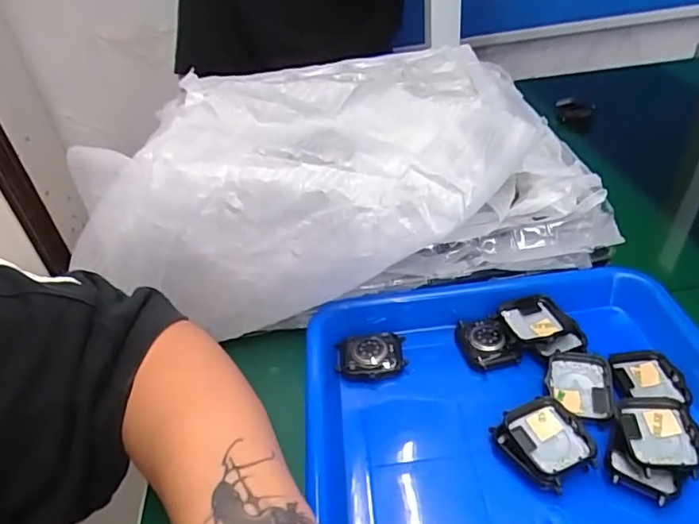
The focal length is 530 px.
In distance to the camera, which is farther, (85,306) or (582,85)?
(582,85)

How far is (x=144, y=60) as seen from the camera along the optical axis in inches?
47.39

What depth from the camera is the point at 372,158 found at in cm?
35.0

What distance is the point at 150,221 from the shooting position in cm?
34.9

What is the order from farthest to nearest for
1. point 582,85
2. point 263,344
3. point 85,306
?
point 582,85
point 263,344
point 85,306

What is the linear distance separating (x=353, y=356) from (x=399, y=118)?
171 millimetres

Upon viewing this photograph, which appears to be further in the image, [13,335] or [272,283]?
[272,283]

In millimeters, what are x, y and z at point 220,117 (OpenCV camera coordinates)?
(-91, -102, 373)

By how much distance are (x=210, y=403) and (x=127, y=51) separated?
1.182 m

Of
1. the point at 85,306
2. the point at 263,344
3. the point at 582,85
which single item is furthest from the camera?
the point at 582,85

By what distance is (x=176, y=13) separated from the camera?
3.551ft

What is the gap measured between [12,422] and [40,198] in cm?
114.3

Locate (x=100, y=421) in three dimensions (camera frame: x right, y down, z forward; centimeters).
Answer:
(-13.0, 8.3, 27.7)

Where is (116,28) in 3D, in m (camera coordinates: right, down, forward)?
(-0.520, -0.520, 1.183)

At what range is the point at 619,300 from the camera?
0.379 metres

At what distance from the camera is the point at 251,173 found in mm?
348

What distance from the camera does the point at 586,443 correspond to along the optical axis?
0.292 meters

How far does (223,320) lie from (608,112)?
0.800m

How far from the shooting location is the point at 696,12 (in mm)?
1159

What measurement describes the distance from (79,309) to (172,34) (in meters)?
1.017

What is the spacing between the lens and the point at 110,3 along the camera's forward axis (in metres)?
1.163

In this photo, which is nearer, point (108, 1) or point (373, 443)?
point (373, 443)

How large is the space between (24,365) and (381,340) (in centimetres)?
21.6
